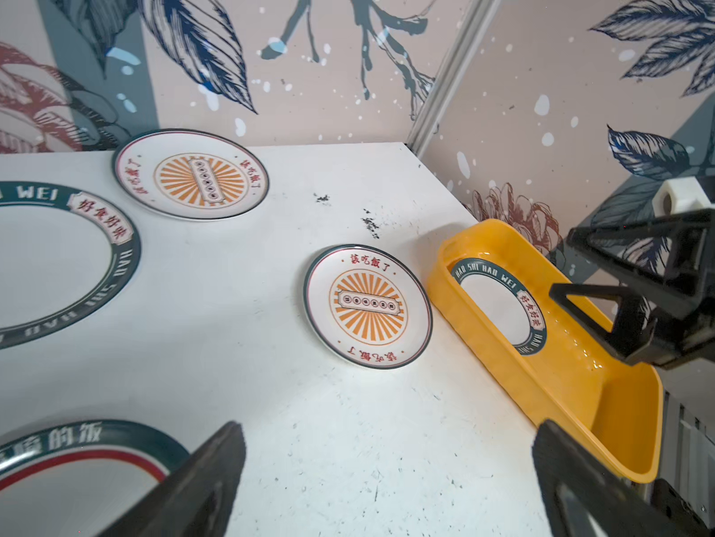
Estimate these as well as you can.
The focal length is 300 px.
Quick one: lateral offset from the jaws to the green-and-red-rimmed plate at pixel [54, 464]? -> 225 mm left.
Quick one: lateral offset from the jaws to the orange sunburst plate at pixel [368, 306]? -> 23 mm left.
In the direction the fingers point, how far is the orange sunburst plate at pixel [368, 306] ahead of the jaws? -> 277 mm.
